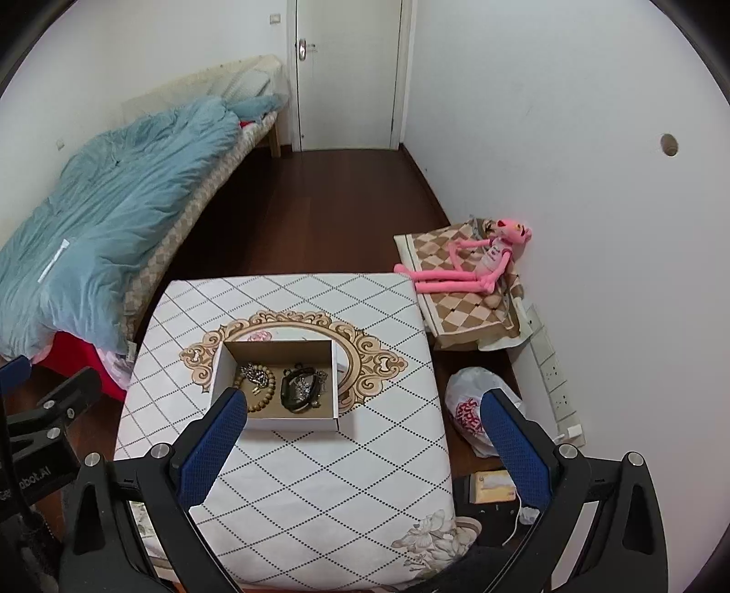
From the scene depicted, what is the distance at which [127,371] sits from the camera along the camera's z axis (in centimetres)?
49.0

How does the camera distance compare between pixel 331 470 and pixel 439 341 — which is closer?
pixel 331 470

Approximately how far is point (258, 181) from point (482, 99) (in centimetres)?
157.0

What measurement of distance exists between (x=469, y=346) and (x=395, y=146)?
6.789 ft

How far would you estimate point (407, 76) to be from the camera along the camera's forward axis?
5.391 feet

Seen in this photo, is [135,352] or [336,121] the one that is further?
[336,121]

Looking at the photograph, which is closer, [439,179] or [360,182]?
[439,179]

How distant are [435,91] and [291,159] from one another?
1.299 meters

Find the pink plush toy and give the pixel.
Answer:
[498,253]

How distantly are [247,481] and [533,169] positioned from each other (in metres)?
0.997

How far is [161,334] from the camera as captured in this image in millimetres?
468

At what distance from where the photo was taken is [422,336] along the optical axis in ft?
1.630

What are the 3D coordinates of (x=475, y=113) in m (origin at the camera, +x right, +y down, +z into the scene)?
(0.472, -0.823, 0.895)

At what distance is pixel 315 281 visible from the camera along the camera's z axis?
570 millimetres

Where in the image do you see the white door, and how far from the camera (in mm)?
(349,73), 1613 mm

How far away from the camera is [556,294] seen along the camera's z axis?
629 mm

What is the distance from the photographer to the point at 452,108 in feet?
3.586

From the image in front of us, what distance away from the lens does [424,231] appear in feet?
4.772

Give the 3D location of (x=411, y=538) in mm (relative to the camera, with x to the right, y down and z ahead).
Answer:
(67, 312, 286)
